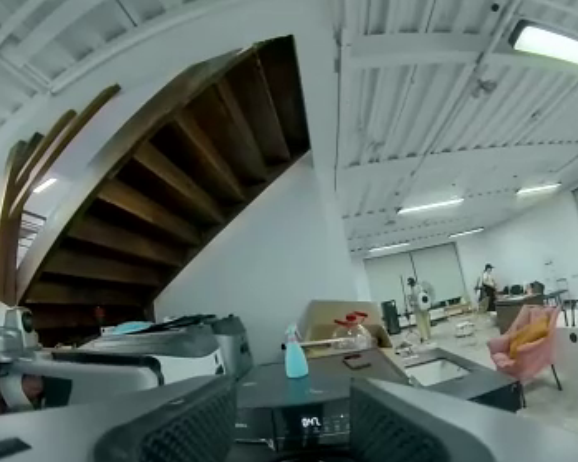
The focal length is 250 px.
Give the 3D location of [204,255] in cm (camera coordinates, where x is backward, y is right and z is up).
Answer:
(-225.8, -79.2, -22.5)

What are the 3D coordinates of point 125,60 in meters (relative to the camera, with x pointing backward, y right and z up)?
(-1.029, -0.839, 0.887)

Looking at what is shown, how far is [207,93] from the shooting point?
127.0cm

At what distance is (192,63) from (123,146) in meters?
0.566

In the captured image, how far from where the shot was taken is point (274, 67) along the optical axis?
4.989ft

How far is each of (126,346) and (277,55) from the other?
1.776 metres

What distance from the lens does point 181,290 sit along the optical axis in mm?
2195

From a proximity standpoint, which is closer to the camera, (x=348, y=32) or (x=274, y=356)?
(x=348, y=32)

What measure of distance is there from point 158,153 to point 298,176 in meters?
1.372

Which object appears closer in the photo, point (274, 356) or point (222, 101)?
point (222, 101)

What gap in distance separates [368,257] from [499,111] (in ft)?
14.464

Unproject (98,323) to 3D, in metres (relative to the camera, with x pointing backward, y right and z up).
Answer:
(-1.514, -1.418, -0.655)

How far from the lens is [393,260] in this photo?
19.536 feet

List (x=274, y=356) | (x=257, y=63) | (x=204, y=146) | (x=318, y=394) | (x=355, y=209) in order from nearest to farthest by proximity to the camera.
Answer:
(x=318, y=394)
(x=257, y=63)
(x=204, y=146)
(x=274, y=356)
(x=355, y=209)

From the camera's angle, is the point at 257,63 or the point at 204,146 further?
the point at 204,146

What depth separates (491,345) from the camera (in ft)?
7.378

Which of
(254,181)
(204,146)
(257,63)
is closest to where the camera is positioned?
(257,63)

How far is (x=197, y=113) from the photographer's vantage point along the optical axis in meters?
1.387

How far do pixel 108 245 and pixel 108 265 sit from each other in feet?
1.026

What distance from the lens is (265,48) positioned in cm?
137.0

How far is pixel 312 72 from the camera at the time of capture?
1.396 m

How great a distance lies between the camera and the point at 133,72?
110.9cm

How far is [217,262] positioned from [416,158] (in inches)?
109.14
